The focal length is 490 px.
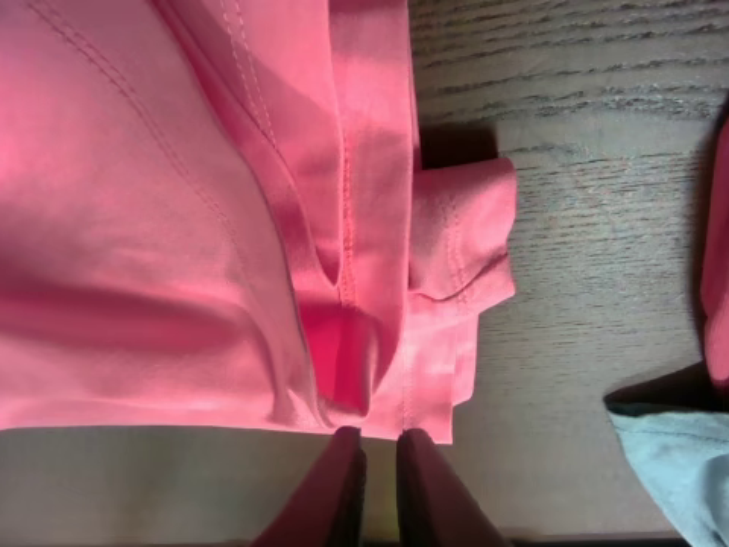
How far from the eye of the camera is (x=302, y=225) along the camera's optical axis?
0.121 m

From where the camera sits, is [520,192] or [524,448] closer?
[520,192]

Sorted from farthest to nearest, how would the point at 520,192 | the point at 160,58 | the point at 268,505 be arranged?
the point at 268,505, the point at 520,192, the point at 160,58

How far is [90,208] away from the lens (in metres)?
0.127

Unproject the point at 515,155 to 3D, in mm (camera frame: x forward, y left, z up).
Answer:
(118, -37, 28)

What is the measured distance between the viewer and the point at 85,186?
0.123 meters

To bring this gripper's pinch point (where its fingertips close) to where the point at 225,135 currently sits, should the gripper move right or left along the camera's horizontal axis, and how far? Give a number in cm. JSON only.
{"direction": "left", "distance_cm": 3.3}

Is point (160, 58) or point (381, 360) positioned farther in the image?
point (381, 360)

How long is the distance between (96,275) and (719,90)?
0.162m

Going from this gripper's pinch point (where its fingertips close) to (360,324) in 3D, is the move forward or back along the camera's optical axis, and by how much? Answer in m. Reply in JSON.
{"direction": "forward", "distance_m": 0.038}

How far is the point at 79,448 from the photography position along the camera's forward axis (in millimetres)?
250

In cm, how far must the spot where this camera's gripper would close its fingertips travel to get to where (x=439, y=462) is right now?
2.2

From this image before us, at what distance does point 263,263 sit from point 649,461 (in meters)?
0.202

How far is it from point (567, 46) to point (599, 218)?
0.049m

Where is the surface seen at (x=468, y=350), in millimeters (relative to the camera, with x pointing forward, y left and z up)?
(151, -32, -24)

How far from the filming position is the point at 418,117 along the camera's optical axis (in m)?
0.112

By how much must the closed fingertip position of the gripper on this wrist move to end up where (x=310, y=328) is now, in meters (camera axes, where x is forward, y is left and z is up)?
(0.042, 0.017, 0.019)

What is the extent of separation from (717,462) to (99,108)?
0.260 metres

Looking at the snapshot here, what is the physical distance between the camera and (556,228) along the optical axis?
134 mm

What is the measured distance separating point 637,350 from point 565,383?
0.030m

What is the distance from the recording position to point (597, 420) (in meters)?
0.208

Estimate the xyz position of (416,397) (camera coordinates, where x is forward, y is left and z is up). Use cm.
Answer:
(15.6, -1.7, -3.9)

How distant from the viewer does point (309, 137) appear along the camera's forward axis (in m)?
0.110

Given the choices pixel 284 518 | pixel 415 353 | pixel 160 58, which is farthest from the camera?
pixel 415 353

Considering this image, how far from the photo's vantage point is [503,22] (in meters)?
0.096

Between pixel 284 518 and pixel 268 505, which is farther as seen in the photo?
pixel 268 505

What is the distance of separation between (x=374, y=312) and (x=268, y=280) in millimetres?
29
